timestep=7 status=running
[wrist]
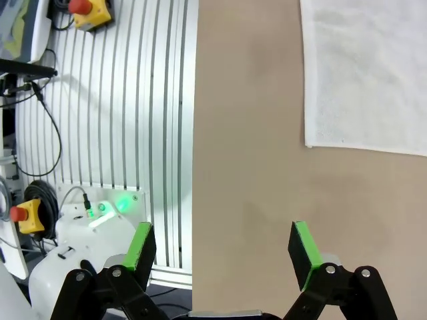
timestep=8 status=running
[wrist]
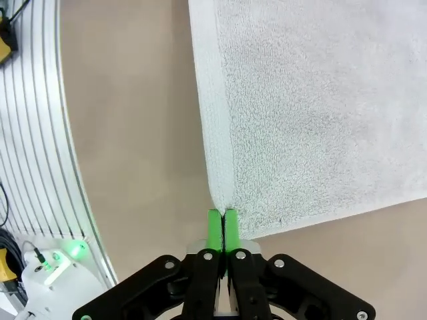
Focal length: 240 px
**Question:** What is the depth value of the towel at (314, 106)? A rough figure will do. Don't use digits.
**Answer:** One hundred fifty-nine millimetres.

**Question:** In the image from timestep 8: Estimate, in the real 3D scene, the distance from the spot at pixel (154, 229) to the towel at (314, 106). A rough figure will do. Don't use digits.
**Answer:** One hundred seventy-four millimetres.

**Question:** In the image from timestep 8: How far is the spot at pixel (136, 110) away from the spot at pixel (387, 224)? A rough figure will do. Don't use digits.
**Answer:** Two hundred sixty-six millimetres.

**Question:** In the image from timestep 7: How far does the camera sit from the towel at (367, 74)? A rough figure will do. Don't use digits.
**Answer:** Two hundred sixty-nine millimetres.

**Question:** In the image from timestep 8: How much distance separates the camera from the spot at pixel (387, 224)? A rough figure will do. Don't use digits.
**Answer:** Two hundred two millimetres.

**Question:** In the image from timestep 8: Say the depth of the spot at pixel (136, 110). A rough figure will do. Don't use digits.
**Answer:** One hundred eighty-four millimetres.

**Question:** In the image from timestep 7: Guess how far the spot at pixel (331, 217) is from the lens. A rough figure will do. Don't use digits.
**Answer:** Three hundred seven millimetres.

